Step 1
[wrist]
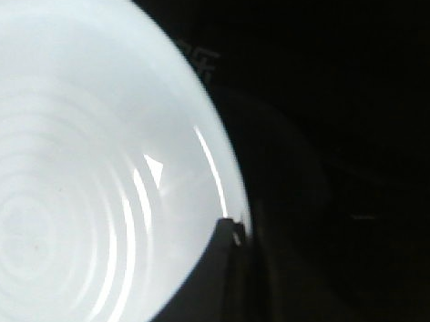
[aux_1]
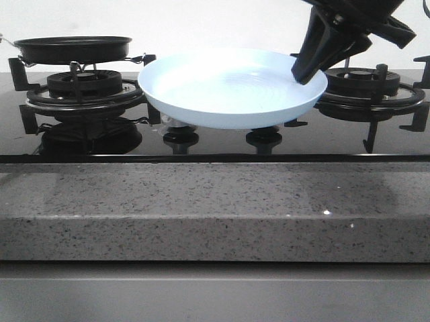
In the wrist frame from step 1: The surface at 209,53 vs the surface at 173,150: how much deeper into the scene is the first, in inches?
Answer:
3 inches
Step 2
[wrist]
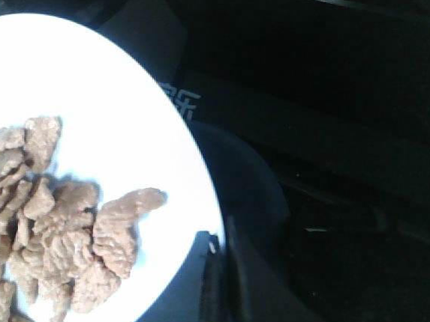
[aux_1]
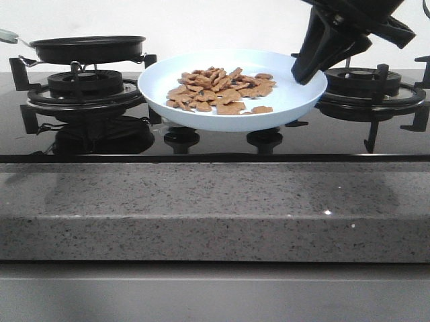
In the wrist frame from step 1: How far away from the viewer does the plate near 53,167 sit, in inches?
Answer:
6 inches
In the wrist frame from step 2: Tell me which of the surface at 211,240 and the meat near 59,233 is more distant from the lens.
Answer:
the meat near 59,233
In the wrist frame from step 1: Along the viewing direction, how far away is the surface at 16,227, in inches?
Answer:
6 inches
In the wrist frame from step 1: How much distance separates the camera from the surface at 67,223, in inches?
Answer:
6 inches
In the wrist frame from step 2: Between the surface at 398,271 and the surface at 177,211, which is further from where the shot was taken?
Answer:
the surface at 398,271
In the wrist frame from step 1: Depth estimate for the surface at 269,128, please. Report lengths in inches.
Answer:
7 inches
